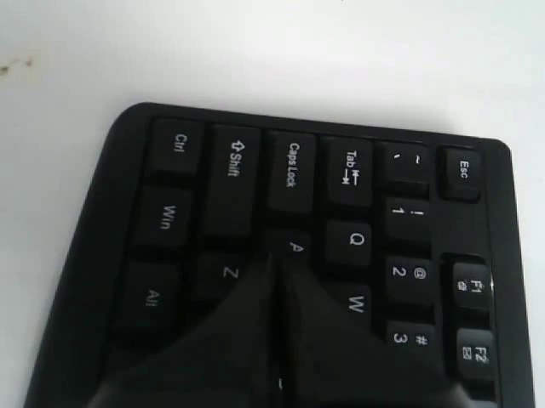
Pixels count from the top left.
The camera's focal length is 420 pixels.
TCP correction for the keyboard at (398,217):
right by 3.9 cm / up by 1.8 cm
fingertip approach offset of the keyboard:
2.1 cm
